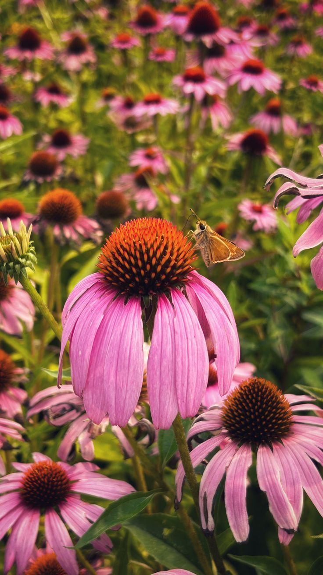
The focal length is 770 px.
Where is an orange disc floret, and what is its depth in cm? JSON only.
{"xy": [146, 256], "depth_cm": 27.6}
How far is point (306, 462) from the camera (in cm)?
27.1
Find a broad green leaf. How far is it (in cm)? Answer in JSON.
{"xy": [118, 515], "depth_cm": 26.3}
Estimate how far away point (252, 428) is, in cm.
29.0
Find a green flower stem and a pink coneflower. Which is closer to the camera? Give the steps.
Green flower stem: at (41, 305), depth ≈ 28.2 cm
Pink coneflower: at (122, 333), depth ≈ 25.5 cm
Depths: 25.5 < 28.2
Answer: pink coneflower
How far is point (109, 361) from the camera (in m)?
0.252
